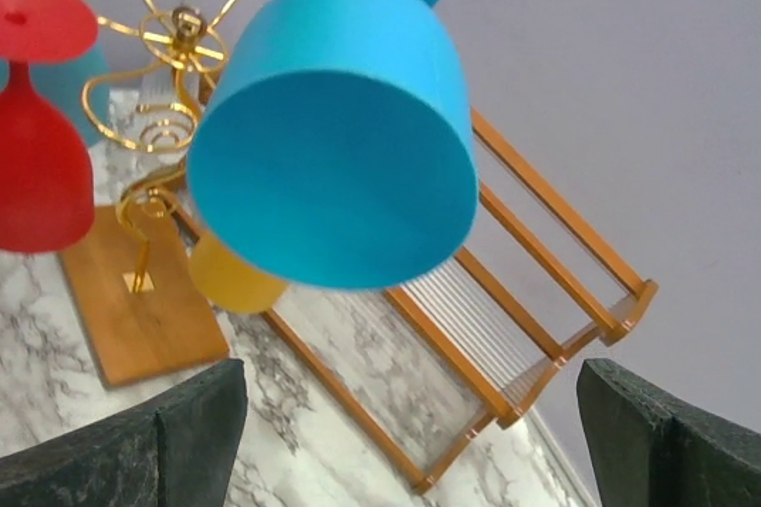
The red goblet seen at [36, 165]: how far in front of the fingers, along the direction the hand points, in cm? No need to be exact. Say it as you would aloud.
twenty-one centimetres

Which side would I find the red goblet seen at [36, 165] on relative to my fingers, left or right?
left

